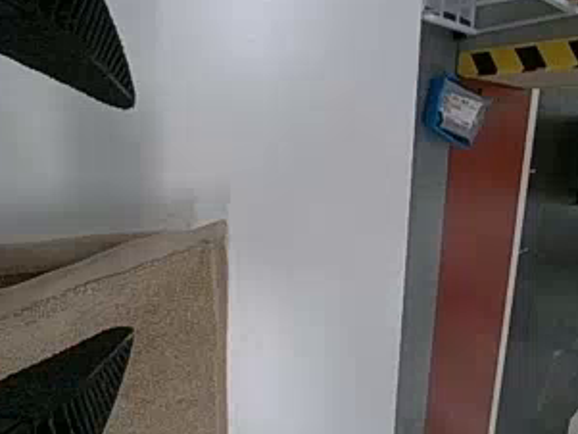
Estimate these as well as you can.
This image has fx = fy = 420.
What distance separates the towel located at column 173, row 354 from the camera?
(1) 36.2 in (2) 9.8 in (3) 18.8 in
2
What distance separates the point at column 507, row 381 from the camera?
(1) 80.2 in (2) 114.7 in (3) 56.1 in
2
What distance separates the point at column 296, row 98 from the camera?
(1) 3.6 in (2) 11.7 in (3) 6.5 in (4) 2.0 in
2
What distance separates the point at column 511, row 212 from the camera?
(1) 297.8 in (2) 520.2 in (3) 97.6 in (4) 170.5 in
3
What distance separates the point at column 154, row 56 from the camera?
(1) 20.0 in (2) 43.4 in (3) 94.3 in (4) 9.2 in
4
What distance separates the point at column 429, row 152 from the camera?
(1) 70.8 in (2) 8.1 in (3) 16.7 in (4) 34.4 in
1
